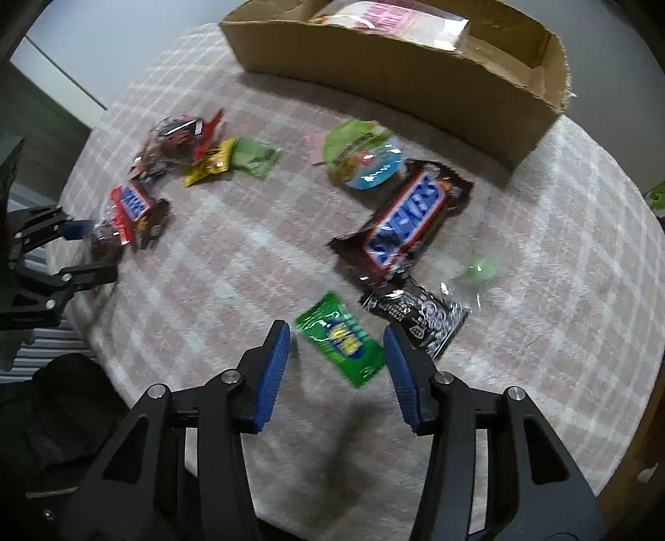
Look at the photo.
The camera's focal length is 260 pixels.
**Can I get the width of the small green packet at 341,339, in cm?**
2.4 centimeters

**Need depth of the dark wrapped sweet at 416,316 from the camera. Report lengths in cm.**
11.5 centimeters

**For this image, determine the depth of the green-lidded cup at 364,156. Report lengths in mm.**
126 millimeters

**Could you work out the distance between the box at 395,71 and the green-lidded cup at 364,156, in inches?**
2.3 inches

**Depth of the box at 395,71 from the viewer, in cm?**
11.4 centimeters

